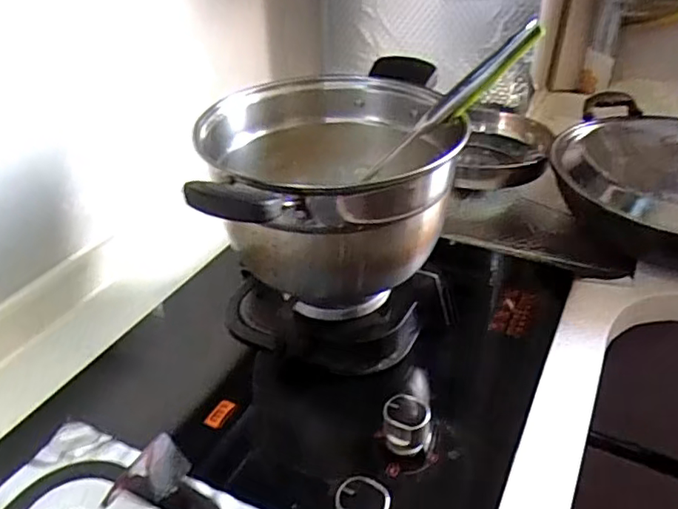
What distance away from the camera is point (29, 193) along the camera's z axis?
27.58 inches

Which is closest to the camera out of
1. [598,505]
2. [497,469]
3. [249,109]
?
[249,109]

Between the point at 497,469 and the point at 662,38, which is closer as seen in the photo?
the point at 497,469

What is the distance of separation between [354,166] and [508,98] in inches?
20.39

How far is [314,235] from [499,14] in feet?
2.525

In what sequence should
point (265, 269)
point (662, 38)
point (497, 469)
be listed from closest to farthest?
point (265, 269)
point (497, 469)
point (662, 38)

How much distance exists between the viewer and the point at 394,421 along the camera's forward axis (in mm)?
526

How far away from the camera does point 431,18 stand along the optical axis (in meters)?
1.186

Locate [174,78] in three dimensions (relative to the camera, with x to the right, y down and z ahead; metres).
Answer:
(-0.447, -0.479, 1.549)

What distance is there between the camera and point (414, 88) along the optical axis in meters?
0.746

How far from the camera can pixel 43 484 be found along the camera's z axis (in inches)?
20.83

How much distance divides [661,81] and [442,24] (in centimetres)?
45.1

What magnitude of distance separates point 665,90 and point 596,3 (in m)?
0.351

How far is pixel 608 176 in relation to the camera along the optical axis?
0.851 m

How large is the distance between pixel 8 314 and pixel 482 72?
62.1 cm

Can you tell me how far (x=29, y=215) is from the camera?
0.702 meters

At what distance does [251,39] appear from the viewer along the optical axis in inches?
56.61

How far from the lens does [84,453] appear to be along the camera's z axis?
1.791ft

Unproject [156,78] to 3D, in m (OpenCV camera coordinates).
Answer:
(-0.492, -0.476, 1.540)

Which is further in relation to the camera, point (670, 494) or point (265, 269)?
point (670, 494)

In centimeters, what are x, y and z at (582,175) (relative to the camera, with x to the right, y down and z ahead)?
(36.6, -11.9, 85.9)

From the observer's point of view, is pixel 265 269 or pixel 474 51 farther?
pixel 474 51

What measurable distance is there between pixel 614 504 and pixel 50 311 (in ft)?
3.988
